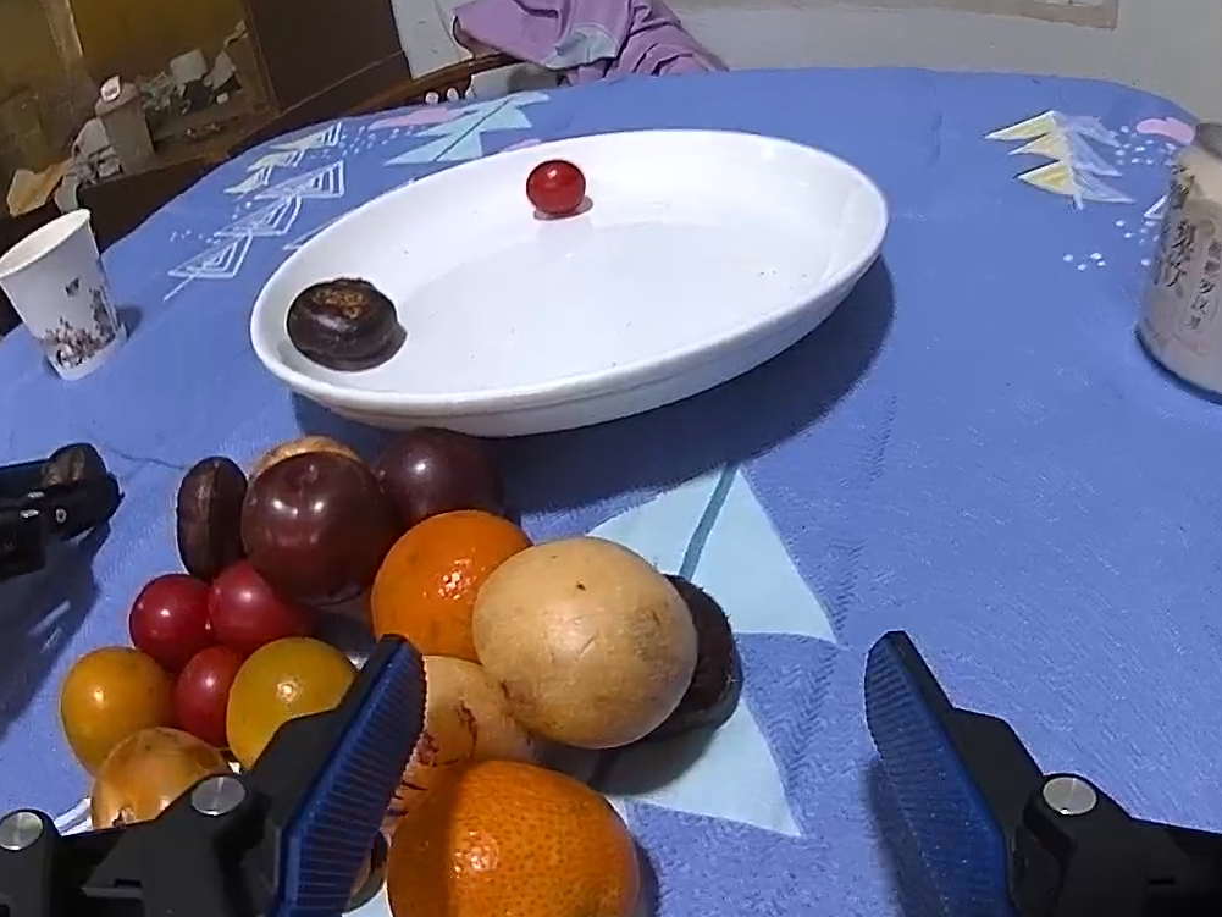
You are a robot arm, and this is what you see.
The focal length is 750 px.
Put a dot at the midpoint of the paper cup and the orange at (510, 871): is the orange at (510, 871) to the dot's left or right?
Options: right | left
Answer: right
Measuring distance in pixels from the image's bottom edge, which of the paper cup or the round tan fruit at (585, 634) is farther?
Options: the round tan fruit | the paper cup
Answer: the paper cup
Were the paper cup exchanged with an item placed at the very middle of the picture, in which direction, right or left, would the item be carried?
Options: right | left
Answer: left
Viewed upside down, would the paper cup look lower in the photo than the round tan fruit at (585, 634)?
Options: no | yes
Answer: yes
